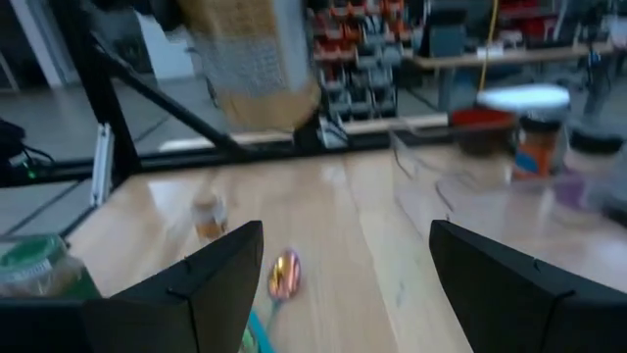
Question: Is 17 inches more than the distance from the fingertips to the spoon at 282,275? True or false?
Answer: true

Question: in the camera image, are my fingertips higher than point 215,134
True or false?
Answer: false

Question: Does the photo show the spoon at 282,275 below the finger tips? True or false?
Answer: true

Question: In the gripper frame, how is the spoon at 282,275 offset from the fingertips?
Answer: 1.8 inches to the left, then 6.1 inches down, then 6.9 inches forward

